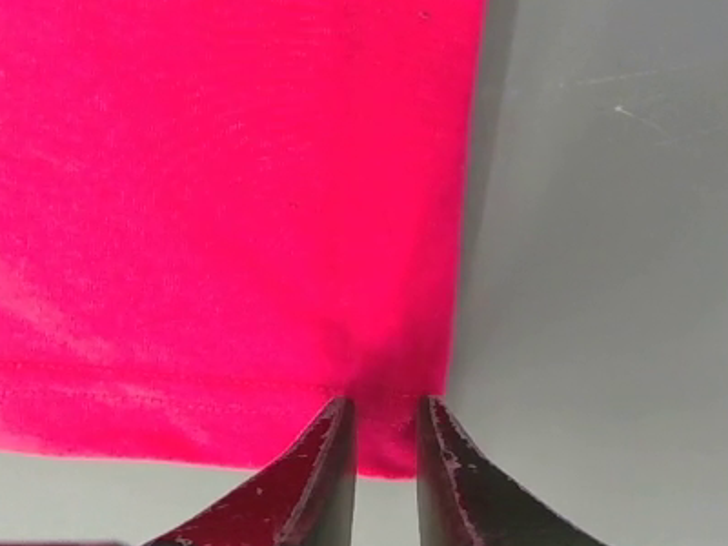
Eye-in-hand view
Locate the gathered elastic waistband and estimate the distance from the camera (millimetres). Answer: I can't find the gathered elastic waistband in this picture.
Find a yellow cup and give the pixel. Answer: I can't find the yellow cup in this picture.
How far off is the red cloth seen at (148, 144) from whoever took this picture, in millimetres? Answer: roughly 131 millimeters
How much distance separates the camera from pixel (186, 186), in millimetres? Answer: roughly 134 millimeters
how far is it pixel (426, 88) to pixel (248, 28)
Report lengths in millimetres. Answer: roughly 30 millimeters
